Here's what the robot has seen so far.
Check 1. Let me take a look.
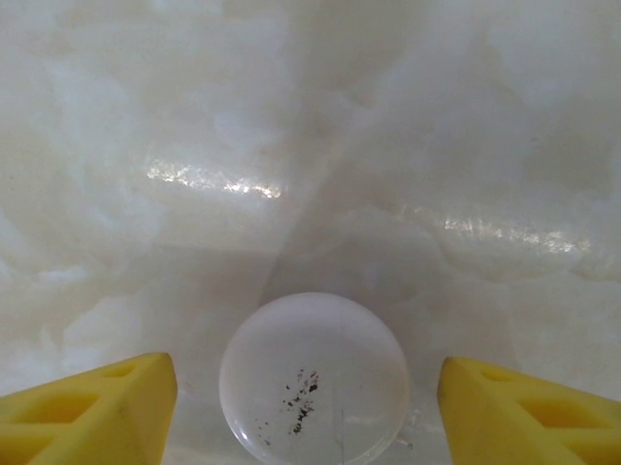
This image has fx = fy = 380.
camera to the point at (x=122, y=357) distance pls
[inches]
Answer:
4.5
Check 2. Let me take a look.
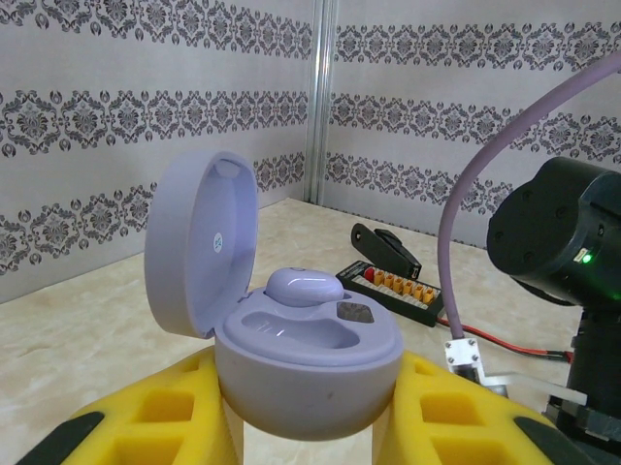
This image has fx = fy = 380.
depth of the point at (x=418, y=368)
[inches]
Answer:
3.1
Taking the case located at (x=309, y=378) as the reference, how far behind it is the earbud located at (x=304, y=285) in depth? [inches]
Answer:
1.4
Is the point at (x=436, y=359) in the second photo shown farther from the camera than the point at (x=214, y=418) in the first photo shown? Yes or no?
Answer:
Yes.
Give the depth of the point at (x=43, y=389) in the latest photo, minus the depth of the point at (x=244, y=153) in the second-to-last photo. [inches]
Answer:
9.2
